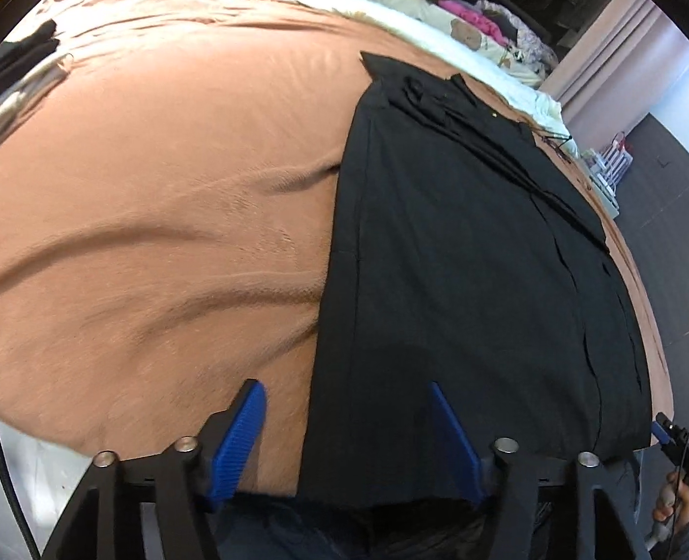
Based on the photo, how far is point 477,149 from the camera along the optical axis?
1.102 ft

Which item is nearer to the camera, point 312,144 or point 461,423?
point 461,423

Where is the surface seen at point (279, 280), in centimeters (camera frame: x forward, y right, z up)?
(14.5, -3.2, 0.0)

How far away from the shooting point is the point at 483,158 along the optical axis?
34.0 cm

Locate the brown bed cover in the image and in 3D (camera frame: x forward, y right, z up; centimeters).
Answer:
(144, 237), at (12.8, -9.9, 2.3)

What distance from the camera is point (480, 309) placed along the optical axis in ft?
0.590

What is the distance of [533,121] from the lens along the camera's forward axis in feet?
2.667

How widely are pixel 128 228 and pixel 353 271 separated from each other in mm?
121

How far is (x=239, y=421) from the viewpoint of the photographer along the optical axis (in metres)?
0.083

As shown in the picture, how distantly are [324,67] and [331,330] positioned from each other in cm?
38.5

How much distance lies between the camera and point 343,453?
4.25 inches

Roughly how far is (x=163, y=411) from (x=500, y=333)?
0.189m

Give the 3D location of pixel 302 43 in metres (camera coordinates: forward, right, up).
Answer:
(0.396, -0.069, 0.400)

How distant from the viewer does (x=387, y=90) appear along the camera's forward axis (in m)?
0.322

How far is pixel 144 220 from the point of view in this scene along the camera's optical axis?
13.2 cm

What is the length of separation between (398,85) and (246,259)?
0.343 m

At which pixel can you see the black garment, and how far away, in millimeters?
(464, 268), 194 millimeters

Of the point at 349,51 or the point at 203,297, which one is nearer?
the point at 203,297

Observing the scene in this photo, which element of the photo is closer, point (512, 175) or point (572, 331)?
point (572, 331)
